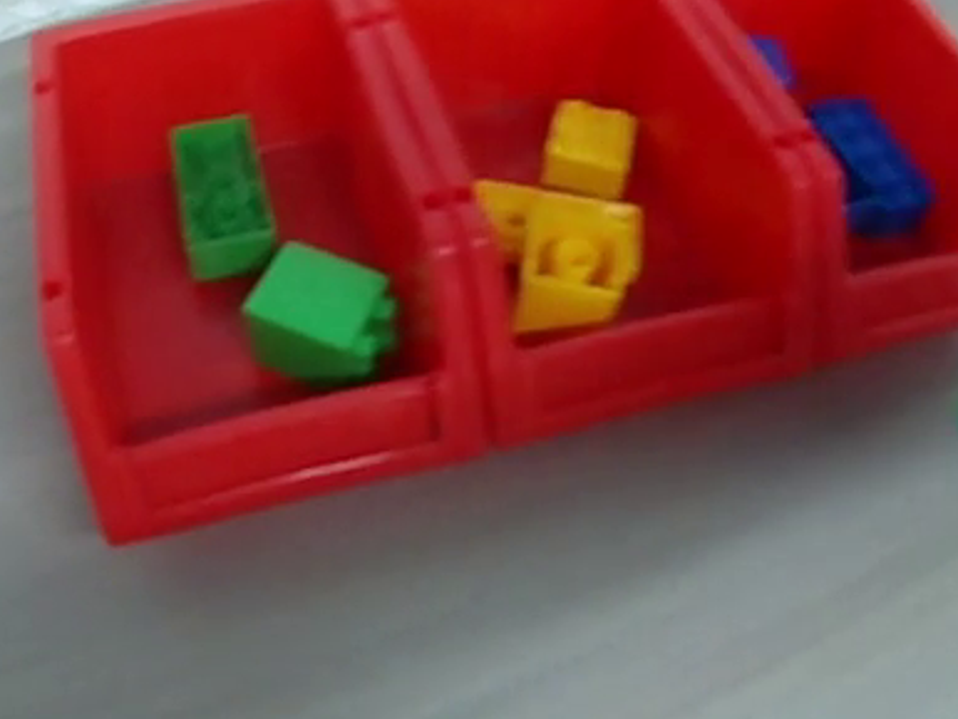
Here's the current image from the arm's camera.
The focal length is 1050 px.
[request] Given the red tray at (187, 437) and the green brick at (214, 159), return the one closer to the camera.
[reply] the red tray
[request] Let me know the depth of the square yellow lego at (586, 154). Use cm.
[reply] ~39.0 cm
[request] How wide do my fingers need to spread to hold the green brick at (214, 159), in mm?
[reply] ~31 mm
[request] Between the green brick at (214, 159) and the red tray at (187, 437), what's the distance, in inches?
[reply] ~5.2 in
